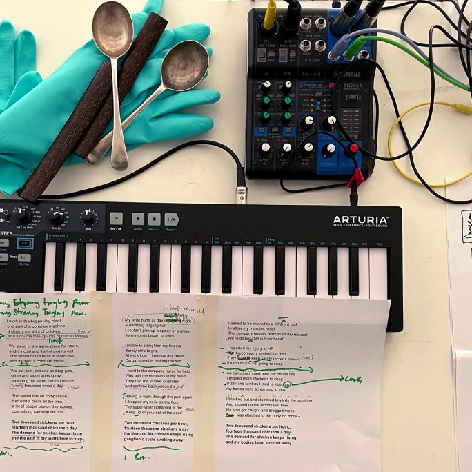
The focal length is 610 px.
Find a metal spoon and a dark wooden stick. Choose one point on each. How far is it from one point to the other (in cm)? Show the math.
Metal spoon: at (172, 79), depth: about 71.3 cm
Dark wooden stick: at (124, 80), depth: about 70.9 cm
Offset across the image: about 5.5 cm
Depth offset = 71.3 - 70.9 = 0.4 cm
Distance = sqrt(offset across the image^2 + depth offset^2) = sqrt(5.5^2 + 0.4^2) = 5.5 cm
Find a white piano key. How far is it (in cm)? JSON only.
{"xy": [378, 272], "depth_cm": 67.7}
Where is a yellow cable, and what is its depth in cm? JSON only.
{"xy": [455, 181], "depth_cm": 71.6}
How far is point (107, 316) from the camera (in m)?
0.682
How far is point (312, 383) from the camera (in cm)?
67.9
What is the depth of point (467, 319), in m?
0.699
